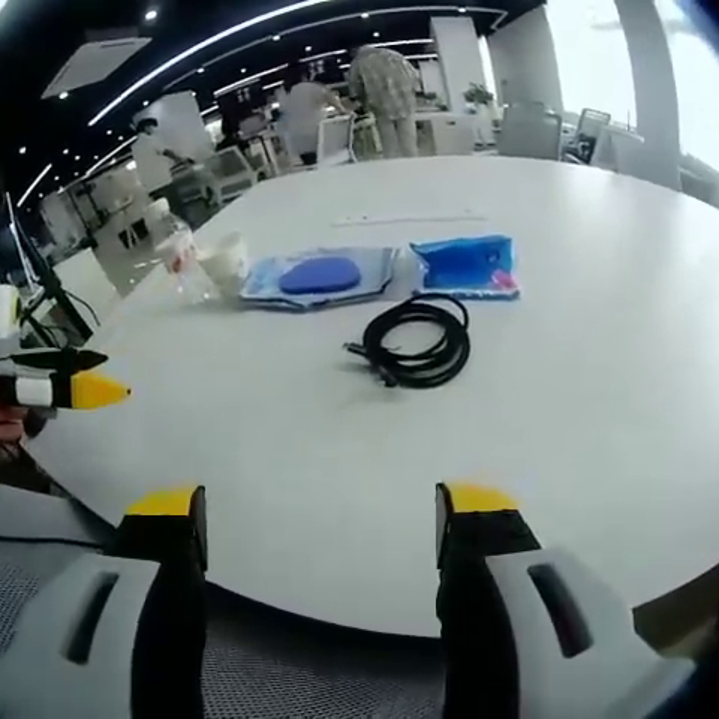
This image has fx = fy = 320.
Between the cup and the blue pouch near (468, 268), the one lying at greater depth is the cup.
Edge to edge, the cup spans 5.9 cm.
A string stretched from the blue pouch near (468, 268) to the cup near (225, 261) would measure 30.5 cm.
